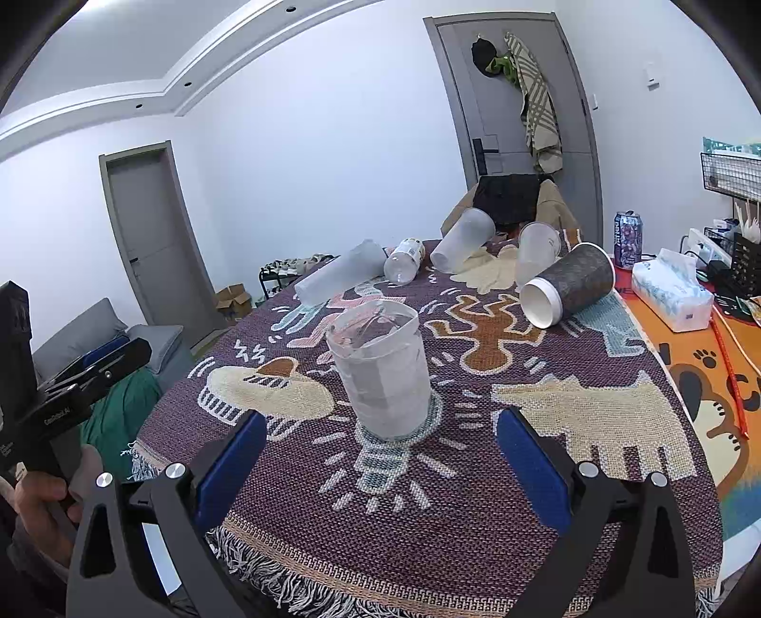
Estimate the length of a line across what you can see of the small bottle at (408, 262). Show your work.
True size ~ 6.0 cm
Edge pixels: (391, 254), (419, 268)
Size in pixels = sqrt((419 - 391)**2 + (268 - 254)**2) = 31 px
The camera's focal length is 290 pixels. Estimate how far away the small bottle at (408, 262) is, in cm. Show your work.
Distance = focal length * true size / size in pixels = 290 * 6.0 / 31 = 56.1 cm
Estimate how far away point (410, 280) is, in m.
0.551
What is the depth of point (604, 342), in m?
0.268
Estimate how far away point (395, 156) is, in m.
1.651
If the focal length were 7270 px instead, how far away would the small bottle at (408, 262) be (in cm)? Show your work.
Distance = focal length * true size / size in pixels = 7270 * 6.0 / 31 = 1407.1 cm
